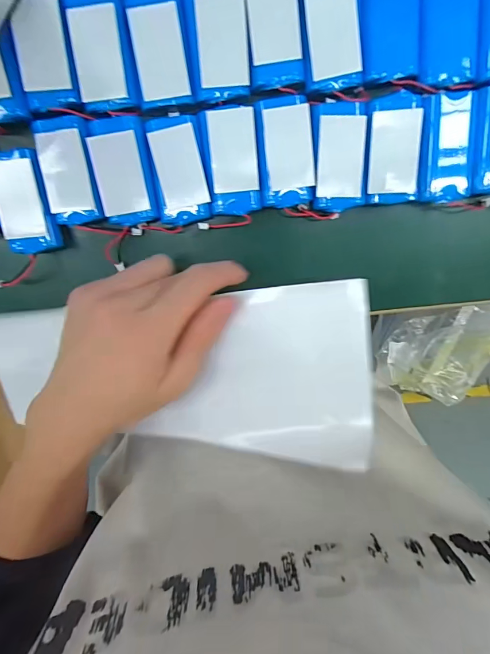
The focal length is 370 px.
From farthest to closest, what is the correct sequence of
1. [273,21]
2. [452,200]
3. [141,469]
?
[141,469] > [452,200] > [273,21]

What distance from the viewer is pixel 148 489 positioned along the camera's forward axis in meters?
0.325

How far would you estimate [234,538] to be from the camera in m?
0.262

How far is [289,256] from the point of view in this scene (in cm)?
30.1

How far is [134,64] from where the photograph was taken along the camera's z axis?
23.2cm

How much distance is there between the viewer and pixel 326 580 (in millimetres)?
217

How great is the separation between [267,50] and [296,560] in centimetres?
32.2

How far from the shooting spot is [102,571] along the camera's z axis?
0.262 meters

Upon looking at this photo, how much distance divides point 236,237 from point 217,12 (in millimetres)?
137

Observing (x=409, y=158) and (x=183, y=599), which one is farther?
(x=409, y=158)

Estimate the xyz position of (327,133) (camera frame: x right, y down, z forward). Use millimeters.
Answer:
(55, -128, 244)

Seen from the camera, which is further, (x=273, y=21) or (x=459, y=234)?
(x=459, y=234)

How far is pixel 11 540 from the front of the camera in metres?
0.279

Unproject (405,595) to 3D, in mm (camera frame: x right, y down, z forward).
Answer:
(89, 148, 202)

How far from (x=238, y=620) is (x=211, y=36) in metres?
0.345

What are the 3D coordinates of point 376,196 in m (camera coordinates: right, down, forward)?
(0.092, -0.091, 0.258)

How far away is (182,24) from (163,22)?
0.011 metres

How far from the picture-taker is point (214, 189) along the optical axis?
253 mm

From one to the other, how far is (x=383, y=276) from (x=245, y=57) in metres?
0.185

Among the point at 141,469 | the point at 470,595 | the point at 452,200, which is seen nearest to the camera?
the point at 470,595

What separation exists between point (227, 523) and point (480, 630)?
161 mm

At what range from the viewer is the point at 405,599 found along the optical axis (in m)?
0.200
